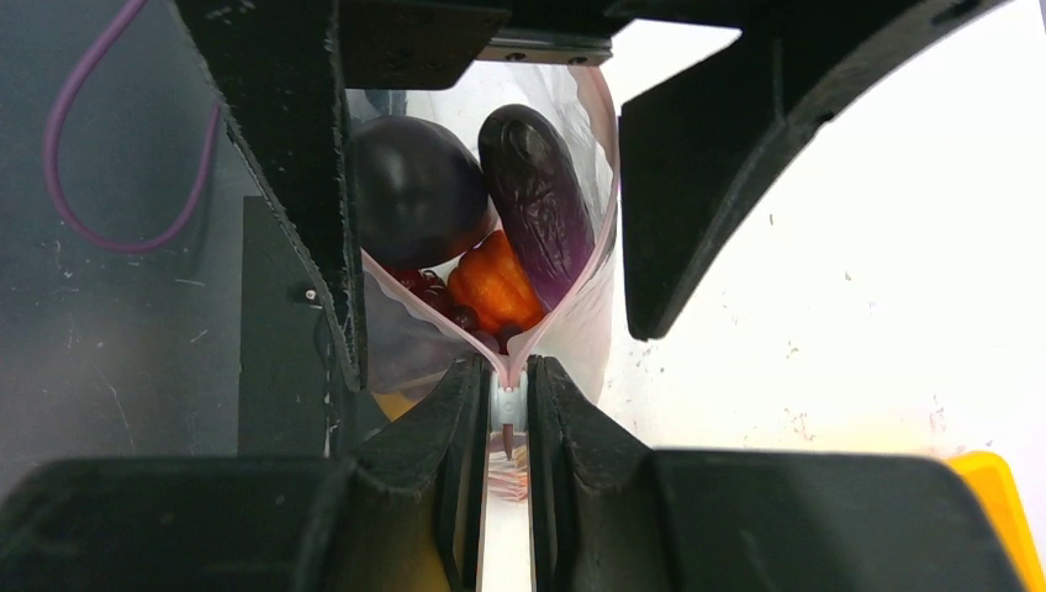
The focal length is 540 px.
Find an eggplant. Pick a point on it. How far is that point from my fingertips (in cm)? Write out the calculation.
Where the fingertips would meet: pixel (508, 361), depth: about 14.9 cm
Eggplant: pixel (524, 154), depth: about 22.7 cm
Ahead = object depth - fingertip depth = 22.7 - 14.9 = 7.8 cm
Right of the fingertips: about 0.5 cm
Down from the fingertips: about -7.8 cm
Straight-line distance = sqrt(ahead^2 + right^2 + down^2) = sqrt(7.8^2 + 0.5^2 + (-7.8)^2) = 11.0 cm
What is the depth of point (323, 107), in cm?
8.4
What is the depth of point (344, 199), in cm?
9.8
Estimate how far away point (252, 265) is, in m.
0.447
